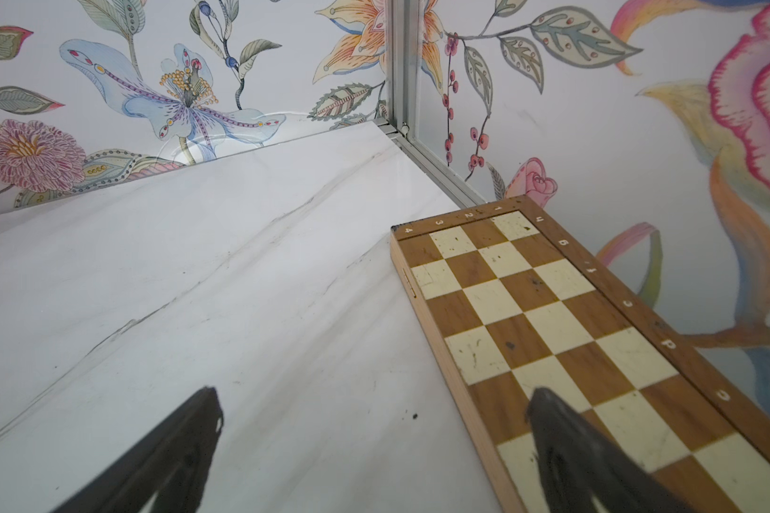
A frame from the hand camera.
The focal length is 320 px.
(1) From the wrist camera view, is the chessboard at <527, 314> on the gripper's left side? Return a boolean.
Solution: False
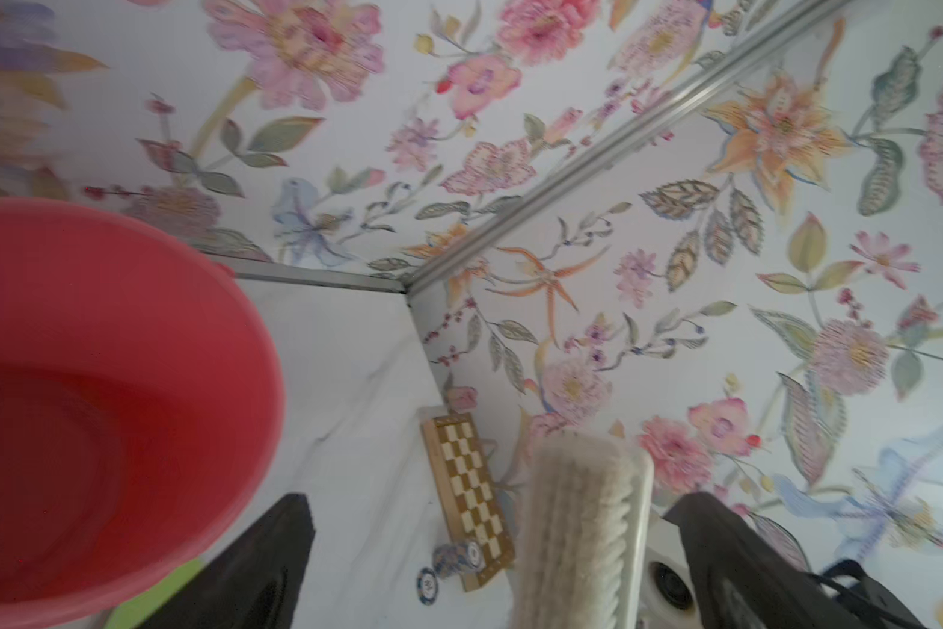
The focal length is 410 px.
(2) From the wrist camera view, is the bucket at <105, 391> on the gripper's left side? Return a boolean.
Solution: True
